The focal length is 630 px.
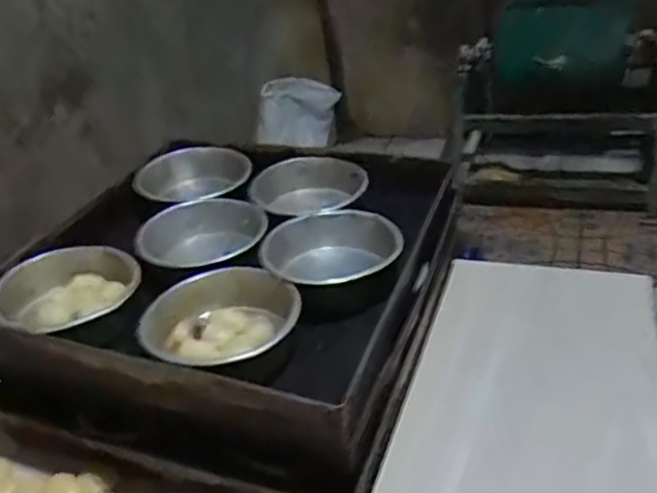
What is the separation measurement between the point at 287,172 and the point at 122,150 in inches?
43.84

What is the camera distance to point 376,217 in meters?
0.762

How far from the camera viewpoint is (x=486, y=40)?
2.706m

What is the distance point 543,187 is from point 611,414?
214.9cm

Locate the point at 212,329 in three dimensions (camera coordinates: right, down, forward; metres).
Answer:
(-0.121, 0.086, 0.656)

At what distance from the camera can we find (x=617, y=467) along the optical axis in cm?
66.2

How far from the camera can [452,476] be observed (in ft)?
2.431

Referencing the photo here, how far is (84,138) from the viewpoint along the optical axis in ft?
5.820

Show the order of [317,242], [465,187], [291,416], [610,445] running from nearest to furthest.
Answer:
1. [291,416]
2. [610,445]
3. [317,242]
4. [465,187]

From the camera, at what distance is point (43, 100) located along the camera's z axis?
164.2 cm

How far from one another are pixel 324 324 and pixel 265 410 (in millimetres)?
127

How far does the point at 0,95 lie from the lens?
1.520 metres

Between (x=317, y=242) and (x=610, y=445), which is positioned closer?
(x=610, y=445)

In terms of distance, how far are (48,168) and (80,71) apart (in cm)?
27.4

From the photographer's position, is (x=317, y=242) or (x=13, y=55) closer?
(x=317, y=242)

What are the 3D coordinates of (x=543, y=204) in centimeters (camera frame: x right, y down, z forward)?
(95.1, -18.7, 277.9)

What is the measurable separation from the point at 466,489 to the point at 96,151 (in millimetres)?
1462

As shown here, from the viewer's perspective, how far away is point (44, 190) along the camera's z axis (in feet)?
5.377

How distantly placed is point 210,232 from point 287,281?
0.197 m

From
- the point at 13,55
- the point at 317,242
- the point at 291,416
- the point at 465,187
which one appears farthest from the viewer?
the point at 465,187

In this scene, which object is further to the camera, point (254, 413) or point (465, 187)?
point (465, 187)

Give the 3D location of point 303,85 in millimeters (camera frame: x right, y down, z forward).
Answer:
(-108, -699, 2722)

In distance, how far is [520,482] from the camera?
711mm
